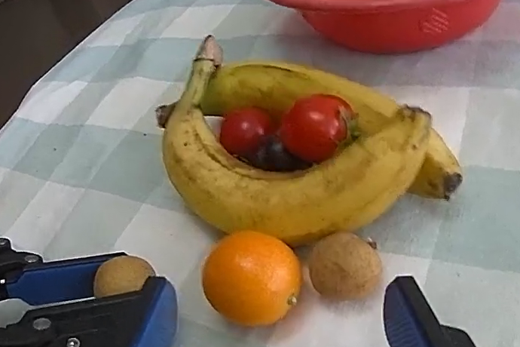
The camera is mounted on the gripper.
**Question:** Is the small tan fruit @ (x=344, y=262) too wide for a parallel gripper with a 0.06 metres stroke? (yes/no)
**Answer:** No

**Question:** In camera terms, the target is the small tan fruit @ (x=344, y=262): what left/right, up/down and forward/back move should the orange @ (x=252, y=272) make to get there? (Unit: meters) Positive means right and down and forward.
**Answer:** +0.034, -0.003, +0.004

**Question:** is the orange @ (x=252, y=272) less than 0.09 metres across
(yes/no)
**Answer:** Yes

